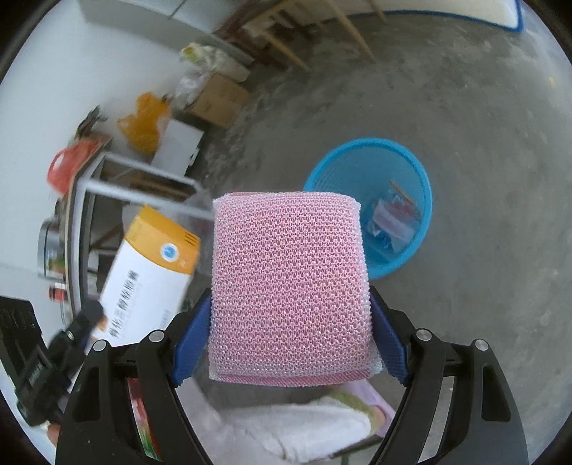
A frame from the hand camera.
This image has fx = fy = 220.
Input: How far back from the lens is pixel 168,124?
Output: ~47.3 inches.
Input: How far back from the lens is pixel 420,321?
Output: ~16.8 inches.
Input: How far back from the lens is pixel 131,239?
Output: ~6.5 inches.
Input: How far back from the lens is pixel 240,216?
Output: ~4.5 inches.
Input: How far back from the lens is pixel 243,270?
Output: ~4.0 inches.
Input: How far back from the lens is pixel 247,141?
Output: ~40.3 inches.
